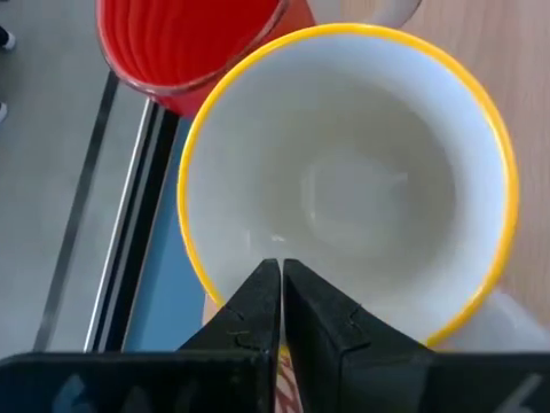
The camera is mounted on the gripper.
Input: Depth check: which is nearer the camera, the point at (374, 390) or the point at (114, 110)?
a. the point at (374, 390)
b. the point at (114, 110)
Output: a
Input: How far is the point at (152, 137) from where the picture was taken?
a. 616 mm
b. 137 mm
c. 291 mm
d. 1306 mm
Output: c
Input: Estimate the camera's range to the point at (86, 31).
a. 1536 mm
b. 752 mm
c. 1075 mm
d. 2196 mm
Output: a
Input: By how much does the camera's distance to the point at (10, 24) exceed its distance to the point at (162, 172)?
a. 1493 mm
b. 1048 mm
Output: a
